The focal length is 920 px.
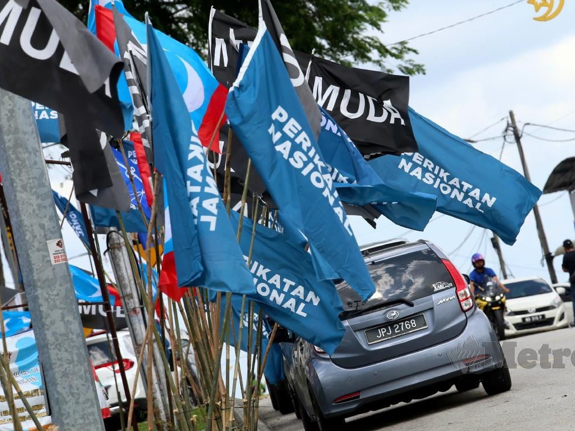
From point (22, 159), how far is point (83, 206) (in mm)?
3032

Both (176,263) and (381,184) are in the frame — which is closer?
(176,263)

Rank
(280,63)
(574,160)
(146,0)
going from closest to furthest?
(280,63) < (146,0) < (574,160)

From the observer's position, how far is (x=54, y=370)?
5011 millimetres

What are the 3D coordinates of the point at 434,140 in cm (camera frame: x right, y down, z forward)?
(143, -72, 891)

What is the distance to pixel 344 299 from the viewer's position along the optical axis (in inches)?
353

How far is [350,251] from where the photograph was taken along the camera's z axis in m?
6.20

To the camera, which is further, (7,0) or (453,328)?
(453,328)

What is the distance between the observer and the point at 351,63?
1687 centimetres

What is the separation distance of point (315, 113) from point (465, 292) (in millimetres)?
3055

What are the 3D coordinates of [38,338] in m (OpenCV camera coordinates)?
(-1.39, 0.69, 5.13)

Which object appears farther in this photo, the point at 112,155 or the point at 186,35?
the point at 186,35

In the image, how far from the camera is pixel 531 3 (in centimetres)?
1044

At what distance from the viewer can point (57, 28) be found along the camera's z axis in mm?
4705

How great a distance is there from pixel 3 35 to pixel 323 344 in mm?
3010

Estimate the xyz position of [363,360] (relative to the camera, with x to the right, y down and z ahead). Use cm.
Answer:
(72, 137, 871)

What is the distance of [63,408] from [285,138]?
222 centimetres

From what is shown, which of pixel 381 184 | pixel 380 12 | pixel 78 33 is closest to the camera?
pixel 78 33

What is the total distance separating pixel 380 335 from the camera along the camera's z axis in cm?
880

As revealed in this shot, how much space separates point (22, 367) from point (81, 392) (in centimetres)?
530

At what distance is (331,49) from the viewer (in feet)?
54.3

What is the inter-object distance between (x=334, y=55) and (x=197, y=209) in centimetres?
1187

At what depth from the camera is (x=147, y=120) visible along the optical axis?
20.3ft
